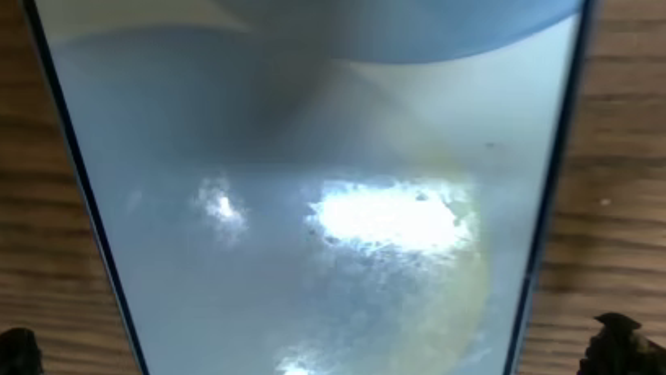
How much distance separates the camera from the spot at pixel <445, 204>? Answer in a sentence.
From where the picture was taken, the spot at pixel <445, 204> is about 86 mm away.
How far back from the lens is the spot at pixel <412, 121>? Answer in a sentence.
Along the camera's viewing axis, the spot at pixel <412, 121> is 77 mm out.
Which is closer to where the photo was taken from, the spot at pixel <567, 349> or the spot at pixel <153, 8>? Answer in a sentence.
Measured from the camera, the closer of the spot at pixel <567, 349> and the spot at pixel <153, 8> is the spot at pixel <153, 8>.
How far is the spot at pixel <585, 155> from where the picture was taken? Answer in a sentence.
Relative to the camera, the spot at pixel <585, 155> sits at a depth of 92 mm.
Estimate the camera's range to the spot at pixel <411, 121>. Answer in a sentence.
Seen from the camera, the spot at pixel <411, 121> lies at a depth of 77 mm.
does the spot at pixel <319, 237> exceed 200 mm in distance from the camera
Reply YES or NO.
NO
